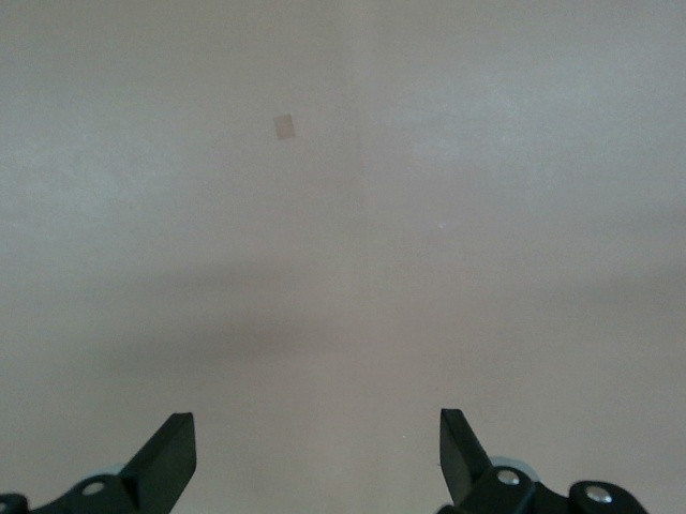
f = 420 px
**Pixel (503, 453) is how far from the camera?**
62.5 centimeters

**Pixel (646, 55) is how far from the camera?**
52.4 centimeters

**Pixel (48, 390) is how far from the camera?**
60.8 centimeters

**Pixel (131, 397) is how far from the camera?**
61.0 centimeters

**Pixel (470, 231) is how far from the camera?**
56.5 centimeters

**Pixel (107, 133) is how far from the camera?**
54.3 centimeters

